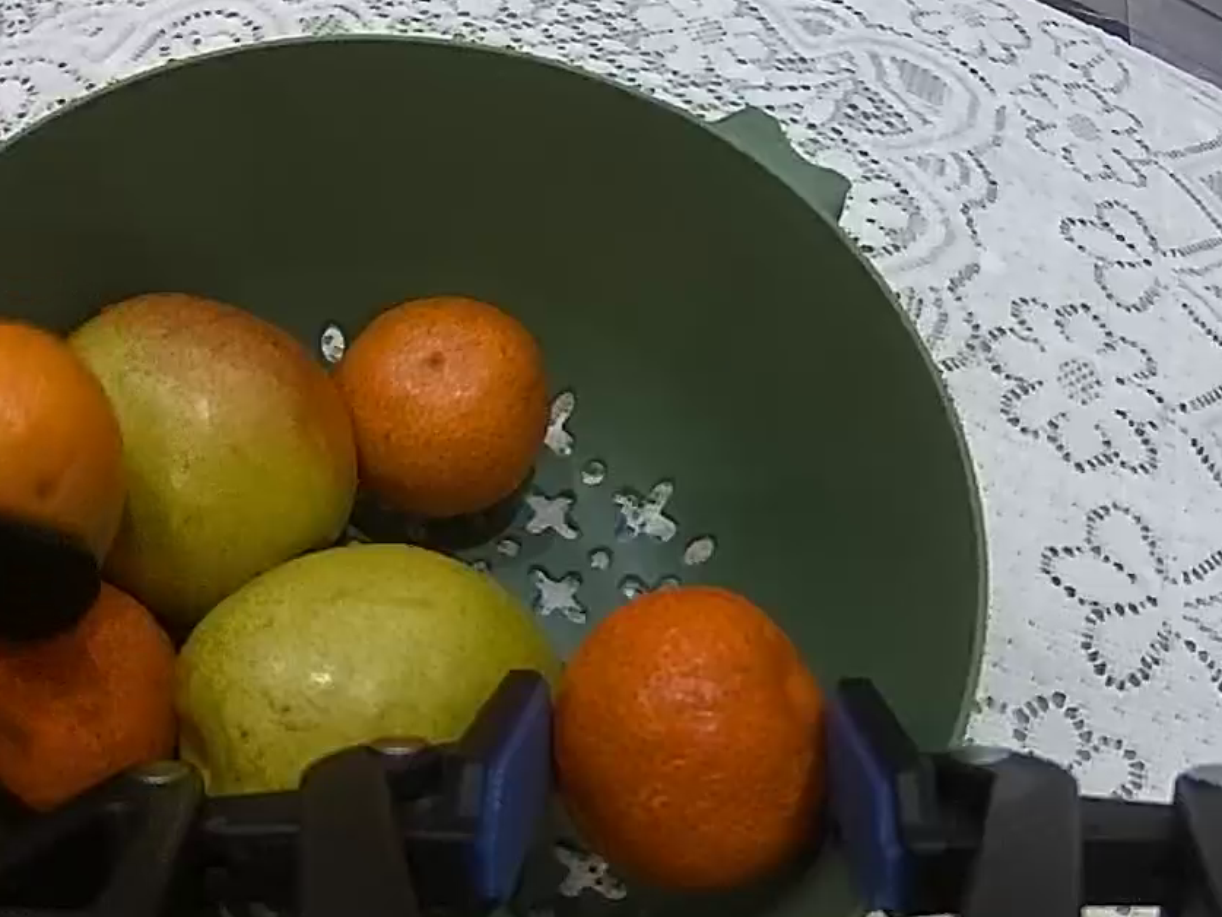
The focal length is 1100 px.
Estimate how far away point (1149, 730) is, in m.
0.254
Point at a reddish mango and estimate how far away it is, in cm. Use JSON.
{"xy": [225, 440], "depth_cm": 18.0}
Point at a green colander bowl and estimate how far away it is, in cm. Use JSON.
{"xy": [415, 162], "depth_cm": 22.5}
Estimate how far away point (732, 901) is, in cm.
15.3
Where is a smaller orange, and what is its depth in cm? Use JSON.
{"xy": [692, 741], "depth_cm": 13.4}
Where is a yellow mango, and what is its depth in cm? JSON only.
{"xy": [359, 657], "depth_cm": 15.9}
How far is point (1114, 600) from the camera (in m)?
0.275
